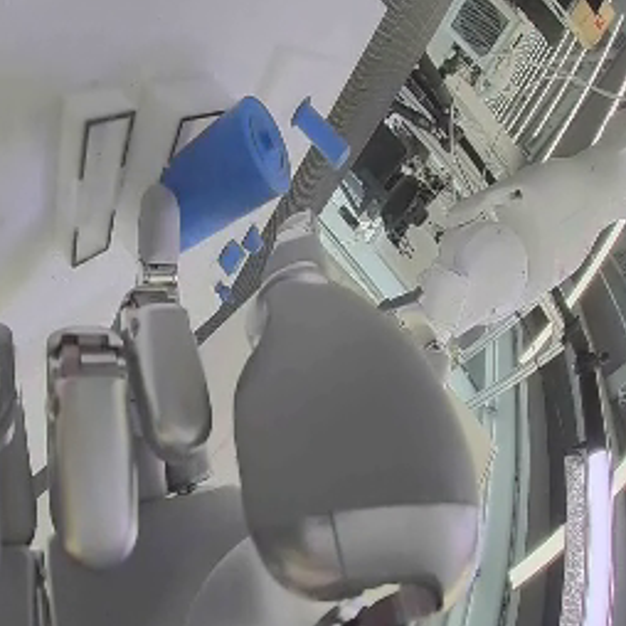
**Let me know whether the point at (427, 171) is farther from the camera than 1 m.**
Yes.

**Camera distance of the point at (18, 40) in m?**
0.046 m.

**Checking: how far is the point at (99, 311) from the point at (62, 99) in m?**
0.127 m.

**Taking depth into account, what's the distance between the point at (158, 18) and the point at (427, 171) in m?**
1.959 m.

